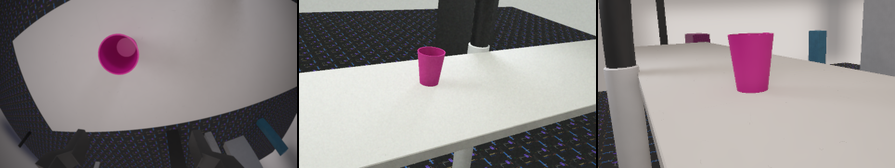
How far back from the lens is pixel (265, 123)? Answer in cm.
154.8 cm.

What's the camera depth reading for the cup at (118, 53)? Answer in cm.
32.9 cm.

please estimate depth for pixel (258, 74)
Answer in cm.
36.1 cm.

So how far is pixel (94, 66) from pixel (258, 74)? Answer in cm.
60.5 cm.

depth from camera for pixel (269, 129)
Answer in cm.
140.0 cm.

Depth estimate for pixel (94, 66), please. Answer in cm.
35.4 cm.

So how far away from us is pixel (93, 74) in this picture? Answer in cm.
36.6 cm.

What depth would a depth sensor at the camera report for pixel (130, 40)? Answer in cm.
31.9 cm.

